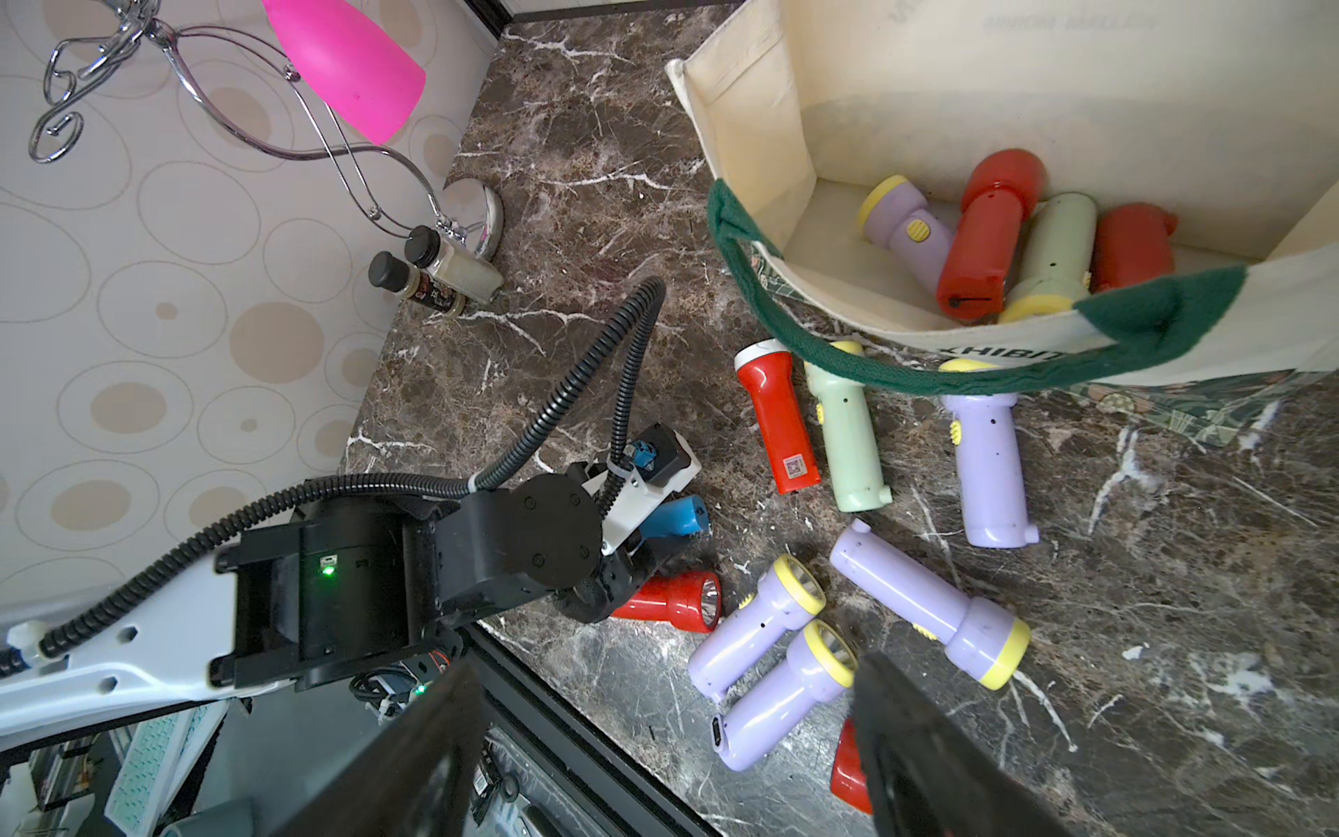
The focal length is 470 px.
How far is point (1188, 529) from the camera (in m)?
0.288
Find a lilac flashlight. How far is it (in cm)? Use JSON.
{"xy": [816, 672], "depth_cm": 32.7}
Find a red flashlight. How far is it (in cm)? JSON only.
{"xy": [764, 364], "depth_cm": 38.3}
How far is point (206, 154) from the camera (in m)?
0.526
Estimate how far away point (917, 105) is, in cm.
33.4
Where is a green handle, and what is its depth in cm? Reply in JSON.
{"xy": [1160, 315], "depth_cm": 14.1}
